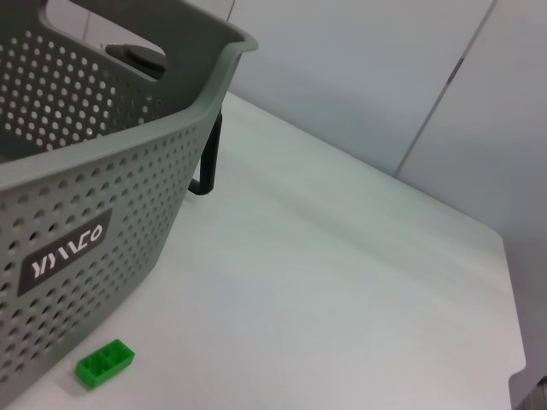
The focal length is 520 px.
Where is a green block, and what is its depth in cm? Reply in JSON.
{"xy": [105, 361], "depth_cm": 30.9}
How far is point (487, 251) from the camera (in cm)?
77.2
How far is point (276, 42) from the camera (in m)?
0.91
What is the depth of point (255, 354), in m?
0.38
